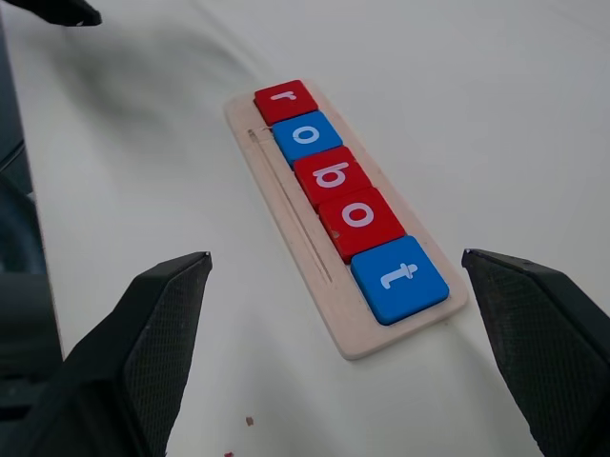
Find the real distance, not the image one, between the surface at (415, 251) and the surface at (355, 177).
4.8 centimetres
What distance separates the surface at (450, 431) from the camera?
13.3 centimetres
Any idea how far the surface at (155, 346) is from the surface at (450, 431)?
11.5 centimetres
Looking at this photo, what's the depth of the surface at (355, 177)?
18.5 centimetres
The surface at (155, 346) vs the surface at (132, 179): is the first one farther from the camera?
no
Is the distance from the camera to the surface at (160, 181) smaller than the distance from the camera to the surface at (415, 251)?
no
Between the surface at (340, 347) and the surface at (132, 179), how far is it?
14.2 centimetres
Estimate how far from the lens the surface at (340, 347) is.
15.0 centimetres
